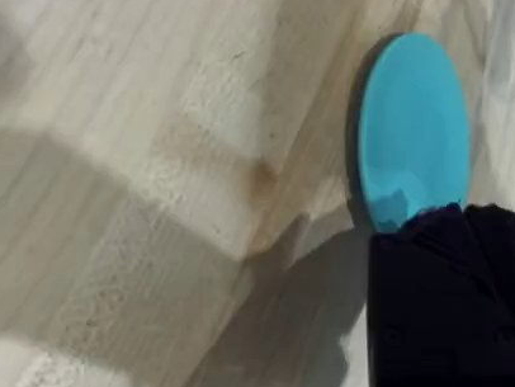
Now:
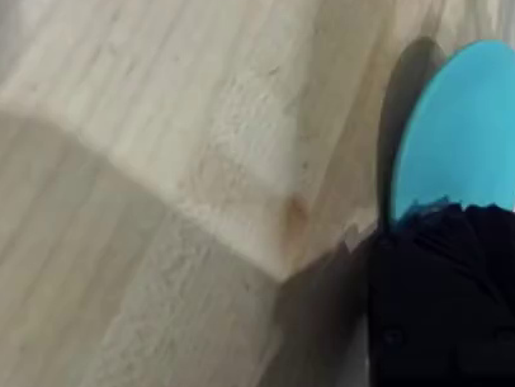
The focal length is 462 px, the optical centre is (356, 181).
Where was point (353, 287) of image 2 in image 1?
[327, 245]
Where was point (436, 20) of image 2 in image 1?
[415, 10]
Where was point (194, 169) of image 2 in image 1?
[166, 131]
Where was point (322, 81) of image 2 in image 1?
[288, 65]
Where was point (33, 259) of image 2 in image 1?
[36, 188]
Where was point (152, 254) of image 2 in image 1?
[131, 194]
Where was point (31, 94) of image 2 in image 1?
[32, 70]
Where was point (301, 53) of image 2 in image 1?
[265, 41]
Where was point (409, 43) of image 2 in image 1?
[383, 30]
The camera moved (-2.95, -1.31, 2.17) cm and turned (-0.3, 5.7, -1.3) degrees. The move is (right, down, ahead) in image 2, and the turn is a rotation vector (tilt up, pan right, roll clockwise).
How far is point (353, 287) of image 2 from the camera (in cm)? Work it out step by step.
In image 1: (327, 245)
Lens distortion: small
Without the rotation = (327, 245) rotated by (0.3, -5.7, 1.3) degrees = (279, 242)
Shift in x = 279 − 353 = -74 px
Pixels from centre = 279 − 356 = -77 px
Depth = (focal length × move right − pixels from centre × move ahead) ÷ shift = (462 × (-2.95) − (-77) × 2.17) ÷ (-74) = (-1362.9 − (-167.09)) ÷ (-74) = -1195.81 ÷ (-74) = 16.2 cm
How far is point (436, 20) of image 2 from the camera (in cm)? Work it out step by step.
In image 1: (415, 10)
Lens distortion: small
Without the rotation = (415, 10) rotated by (0.3, -5.7, 1.3) degrees = (373, 9)
Shift in x = 373 − 436 = -63 px
Pixels from centre = 373 − 356 = 17 px
Depth = (focal length × move right − pixels from centre × move ahead) ÷ shift = (462 × (-2.95) − 17 × 2.17) ÷ (-63) = (-1362.9 − 36.89) ÷ (-63) = -1399.79 ÷ (-63) = 22.2 cm
